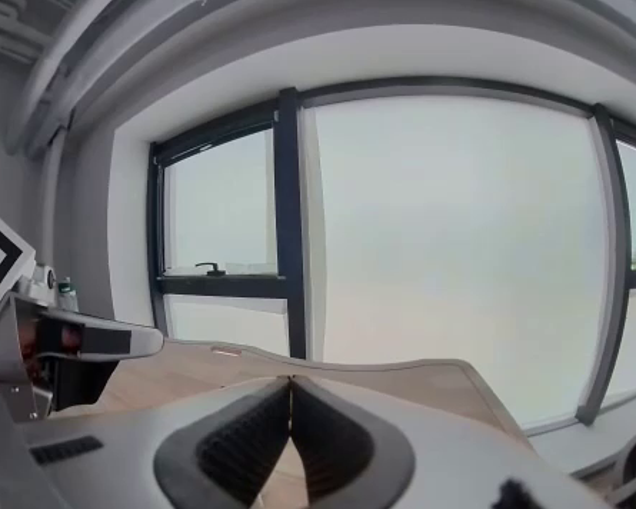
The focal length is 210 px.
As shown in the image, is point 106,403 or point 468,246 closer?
point 106,403

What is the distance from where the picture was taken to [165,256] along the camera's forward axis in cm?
112.4

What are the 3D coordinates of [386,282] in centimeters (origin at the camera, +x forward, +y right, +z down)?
(89.6, 29.1, 11.5)

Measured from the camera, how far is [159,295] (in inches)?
43.22

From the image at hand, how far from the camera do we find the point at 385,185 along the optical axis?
89.6cm

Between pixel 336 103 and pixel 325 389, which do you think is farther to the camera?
pixel 336 103

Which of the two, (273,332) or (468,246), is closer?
(468,246)

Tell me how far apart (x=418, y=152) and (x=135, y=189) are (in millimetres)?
1498

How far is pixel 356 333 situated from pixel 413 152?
827 mm

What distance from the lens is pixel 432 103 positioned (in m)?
0.840

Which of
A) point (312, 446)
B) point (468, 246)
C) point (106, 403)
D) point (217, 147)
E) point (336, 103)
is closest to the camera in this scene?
point (312, 446)

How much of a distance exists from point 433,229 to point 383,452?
3.085 feet

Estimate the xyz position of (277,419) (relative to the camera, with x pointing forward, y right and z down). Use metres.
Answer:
(0.087, -0.018, 0.080)

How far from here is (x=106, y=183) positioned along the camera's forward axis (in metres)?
0.829

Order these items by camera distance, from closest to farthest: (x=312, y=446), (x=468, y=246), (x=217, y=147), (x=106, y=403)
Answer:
(x=312, y=446) < (x=106, y=403) < (x=468, y=246) < (x=217, y=147)

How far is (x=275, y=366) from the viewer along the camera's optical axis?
50.8 centimetres

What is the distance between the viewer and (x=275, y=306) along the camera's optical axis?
38.32 inches

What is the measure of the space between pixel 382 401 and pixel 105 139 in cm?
168.4

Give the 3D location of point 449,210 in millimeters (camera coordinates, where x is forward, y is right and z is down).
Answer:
(838, 545, -184)

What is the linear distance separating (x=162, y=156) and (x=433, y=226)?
152.4cm

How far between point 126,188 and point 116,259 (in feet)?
1.369

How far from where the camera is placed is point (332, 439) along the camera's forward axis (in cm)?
7.1

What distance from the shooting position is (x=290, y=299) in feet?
2.867
